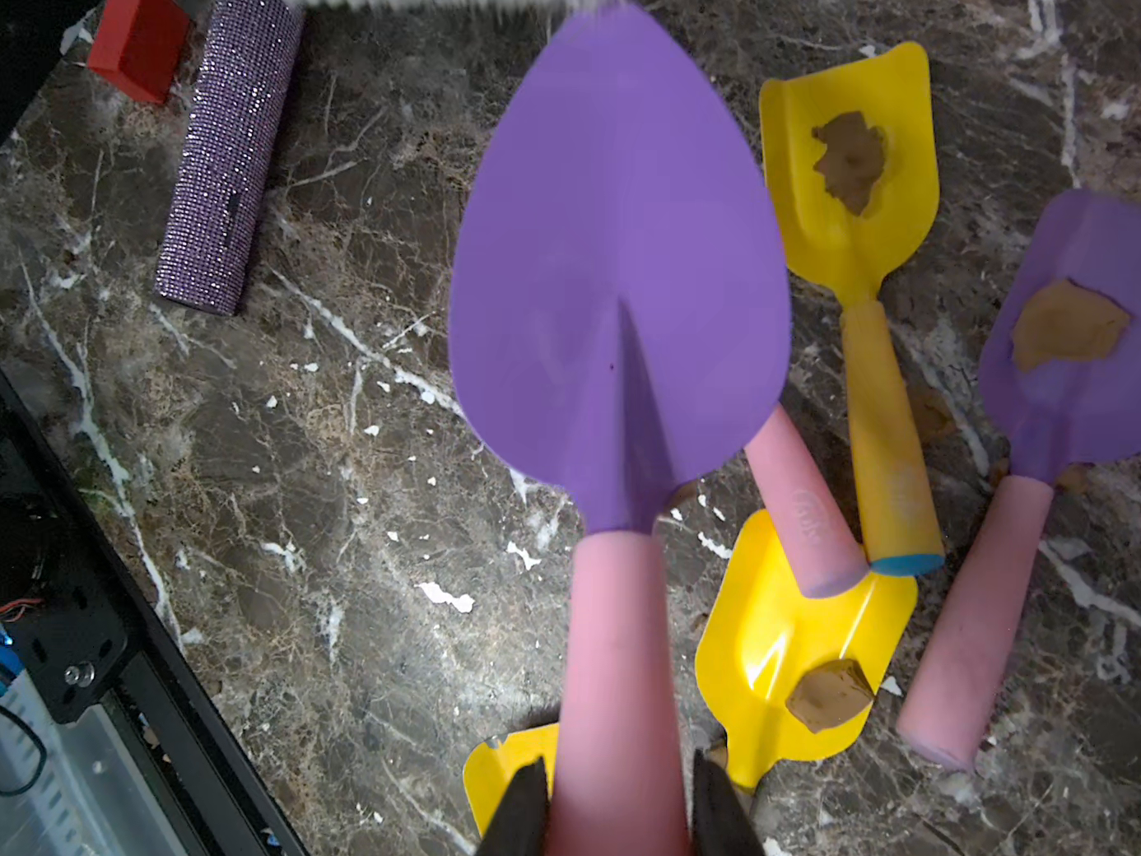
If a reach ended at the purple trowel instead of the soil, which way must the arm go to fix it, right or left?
right

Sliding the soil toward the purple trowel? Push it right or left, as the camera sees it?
left

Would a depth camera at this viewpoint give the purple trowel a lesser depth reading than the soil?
yes

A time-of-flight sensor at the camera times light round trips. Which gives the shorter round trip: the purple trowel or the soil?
the purple trowel

